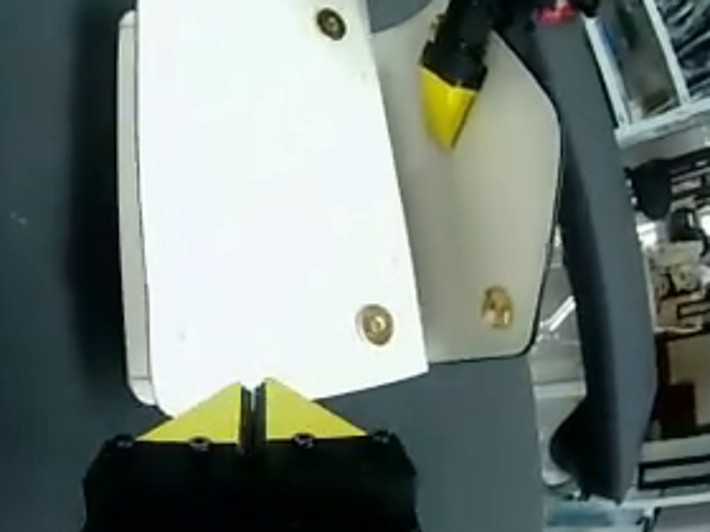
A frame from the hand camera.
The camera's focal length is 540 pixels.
Tell me the distance from the camera to the spot at (384, 472).
A: 8.2 centimeters B: 21.1 centimeters C: 5.1 centimeters D: 13.1 centimeters
A
Tell me the distance from the camera to the spot at (521, 449).
A: 25.6 centimeters B: 55.0 centimeters
B
Tell me the distance from the camera to the spot at (523, 290).
A: 107.8 centimeters B: 11.3 centimeters C: 50.9 centimeters D: 24.0 centimeters
D
Tell me the distance from the camera to the spot at (295, 196).
A: 9.7 centimeters B: 21.3 centimeters C: 14.4 centimeters D: 31.6 centimeters
B
